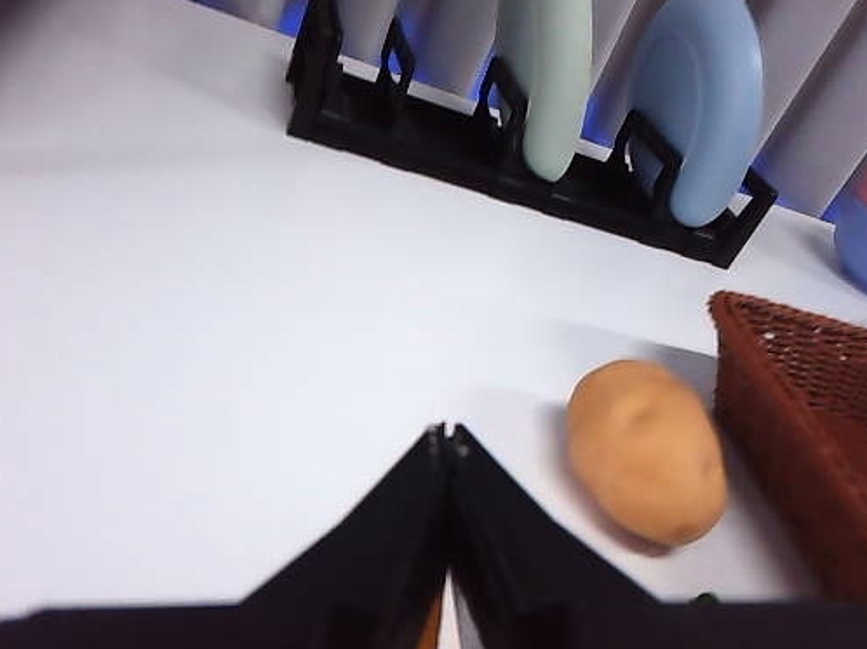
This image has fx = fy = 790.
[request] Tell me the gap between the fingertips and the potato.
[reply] It's 21.7cm.
